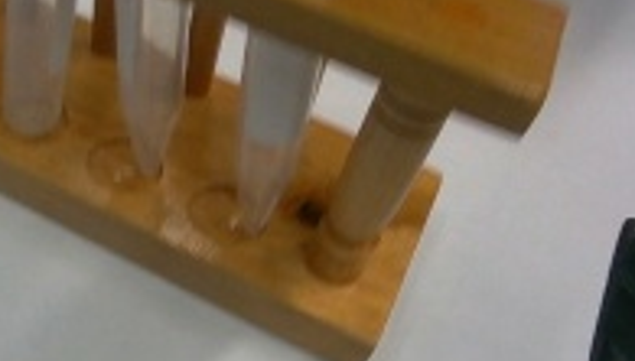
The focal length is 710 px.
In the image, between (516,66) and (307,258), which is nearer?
(516,66)

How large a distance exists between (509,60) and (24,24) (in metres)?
0.10

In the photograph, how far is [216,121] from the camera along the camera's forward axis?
201 millimetres

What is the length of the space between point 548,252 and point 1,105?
163mm

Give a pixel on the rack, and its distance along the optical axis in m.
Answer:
(174, 229), 0.169 m

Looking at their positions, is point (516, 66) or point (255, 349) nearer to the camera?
point (516, 66)

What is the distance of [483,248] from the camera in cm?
21.6

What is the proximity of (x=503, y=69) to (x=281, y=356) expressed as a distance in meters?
0.09

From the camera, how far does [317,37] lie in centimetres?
12.2

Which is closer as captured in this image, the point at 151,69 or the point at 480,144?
the point at 151,69

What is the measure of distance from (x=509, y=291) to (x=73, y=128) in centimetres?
12.8

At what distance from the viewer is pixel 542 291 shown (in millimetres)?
211

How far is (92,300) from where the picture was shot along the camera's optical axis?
165 mm

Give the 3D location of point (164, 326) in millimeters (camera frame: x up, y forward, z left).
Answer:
(-35, 167, 37)

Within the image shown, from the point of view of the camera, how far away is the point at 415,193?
0.668 feet

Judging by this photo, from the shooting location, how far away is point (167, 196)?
0.18 metres

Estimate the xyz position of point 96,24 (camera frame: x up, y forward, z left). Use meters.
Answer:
(0.046, 0.203, 0.065)

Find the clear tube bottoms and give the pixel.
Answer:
[148, 69]

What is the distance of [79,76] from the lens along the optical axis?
0.653 feet
